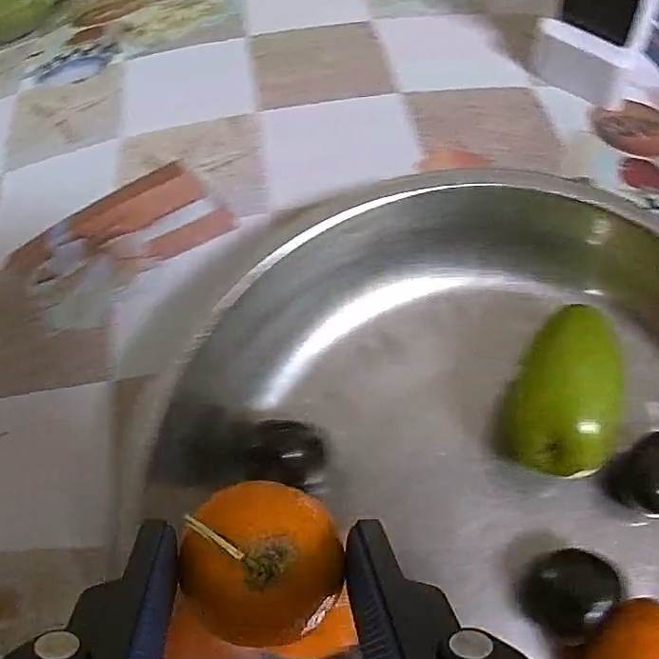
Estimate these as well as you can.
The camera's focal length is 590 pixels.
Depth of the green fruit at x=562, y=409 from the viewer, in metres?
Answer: ~0.150 metres
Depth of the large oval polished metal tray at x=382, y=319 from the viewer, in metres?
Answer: ~0.202 metres
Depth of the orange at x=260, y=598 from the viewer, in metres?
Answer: ~0.111 metres
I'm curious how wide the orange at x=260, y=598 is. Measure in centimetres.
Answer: ~3.3 centimetres
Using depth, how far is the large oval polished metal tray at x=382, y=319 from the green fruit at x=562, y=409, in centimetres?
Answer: ~7.4 centimetres
